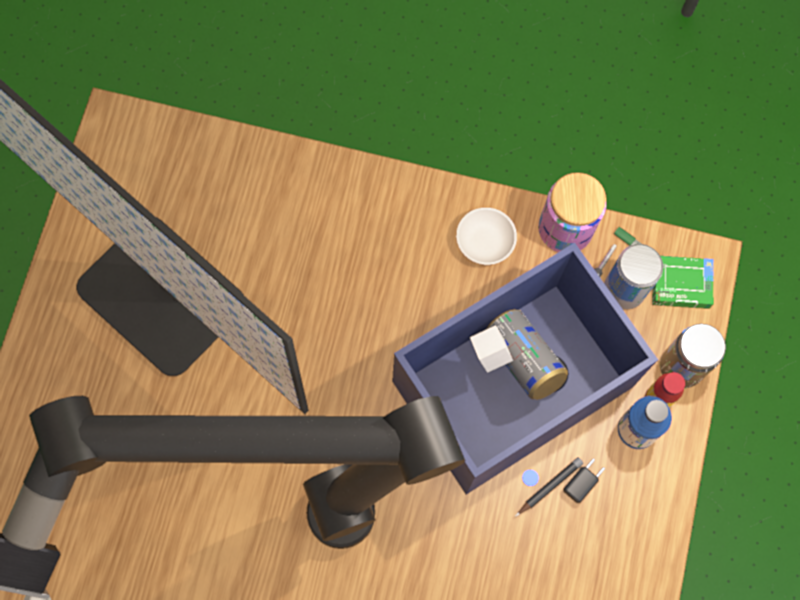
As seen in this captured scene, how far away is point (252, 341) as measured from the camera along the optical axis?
1.525 m

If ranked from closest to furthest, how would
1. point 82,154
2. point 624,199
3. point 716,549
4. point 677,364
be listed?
point 82,154 < point 677,364 < point 716,549 < point 624,199

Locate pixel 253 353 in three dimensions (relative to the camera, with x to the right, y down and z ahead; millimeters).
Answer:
(-188, 69, 1604)

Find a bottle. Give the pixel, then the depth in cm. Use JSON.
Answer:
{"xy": [667, 388], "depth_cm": 176.3}

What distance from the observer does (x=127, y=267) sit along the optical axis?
6.208 feet

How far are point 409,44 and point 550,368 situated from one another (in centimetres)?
126.2

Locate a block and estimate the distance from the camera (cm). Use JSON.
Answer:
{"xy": [491, 349], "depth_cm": 173.2}

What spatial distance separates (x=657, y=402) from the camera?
1.723 m

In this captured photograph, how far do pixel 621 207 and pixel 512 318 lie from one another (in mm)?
987

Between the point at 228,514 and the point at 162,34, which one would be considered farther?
the point at 162,34

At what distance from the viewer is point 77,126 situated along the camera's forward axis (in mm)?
2722

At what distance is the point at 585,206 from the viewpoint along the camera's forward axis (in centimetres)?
180.8

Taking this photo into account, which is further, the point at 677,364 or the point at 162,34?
the point at 162,34

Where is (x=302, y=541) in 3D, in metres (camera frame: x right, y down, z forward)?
(-0.140, 0.346, 1.789)

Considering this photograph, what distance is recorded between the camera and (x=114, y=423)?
4.902 feet

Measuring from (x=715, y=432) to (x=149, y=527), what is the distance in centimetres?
126.5

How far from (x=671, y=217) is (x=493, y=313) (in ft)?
3.322

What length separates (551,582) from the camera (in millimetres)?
1781

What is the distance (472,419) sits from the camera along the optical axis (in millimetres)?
1844
